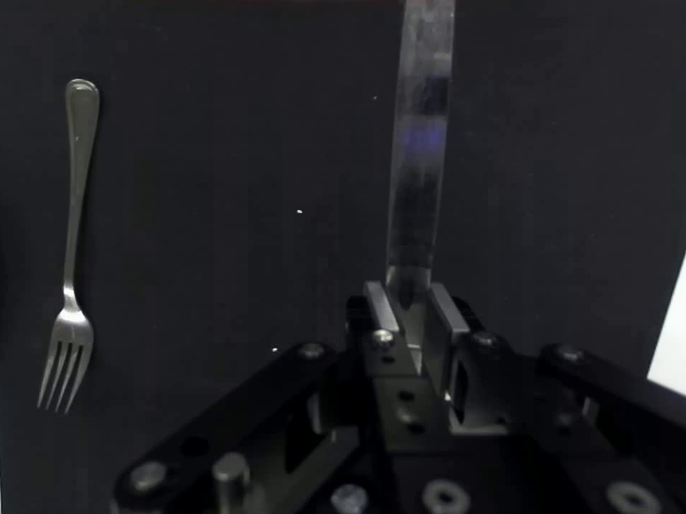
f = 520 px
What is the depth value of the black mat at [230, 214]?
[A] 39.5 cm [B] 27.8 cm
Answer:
[B]
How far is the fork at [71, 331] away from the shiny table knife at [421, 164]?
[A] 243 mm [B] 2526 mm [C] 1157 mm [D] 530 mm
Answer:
[A]
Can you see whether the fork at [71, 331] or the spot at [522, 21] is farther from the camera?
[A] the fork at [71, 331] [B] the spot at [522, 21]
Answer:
[A]
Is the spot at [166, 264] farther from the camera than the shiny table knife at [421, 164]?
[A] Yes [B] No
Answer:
[A]
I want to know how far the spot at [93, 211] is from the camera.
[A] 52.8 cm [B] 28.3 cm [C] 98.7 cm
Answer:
[B]
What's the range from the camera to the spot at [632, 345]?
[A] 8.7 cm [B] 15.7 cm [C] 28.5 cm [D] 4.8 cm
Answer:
[C]
